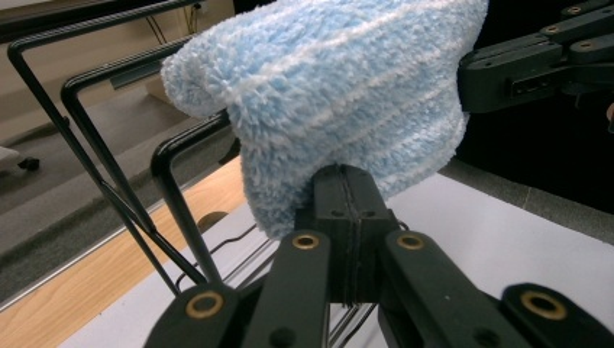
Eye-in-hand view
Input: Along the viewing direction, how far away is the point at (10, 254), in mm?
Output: Around 1092 mm
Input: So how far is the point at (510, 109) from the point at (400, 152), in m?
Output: Around 1.240 m
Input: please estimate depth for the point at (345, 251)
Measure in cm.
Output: Around 7.9 cm
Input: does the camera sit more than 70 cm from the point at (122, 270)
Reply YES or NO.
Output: NO
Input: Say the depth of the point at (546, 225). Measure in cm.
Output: Around 38.3 cm
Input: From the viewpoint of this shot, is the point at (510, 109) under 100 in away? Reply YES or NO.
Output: YES
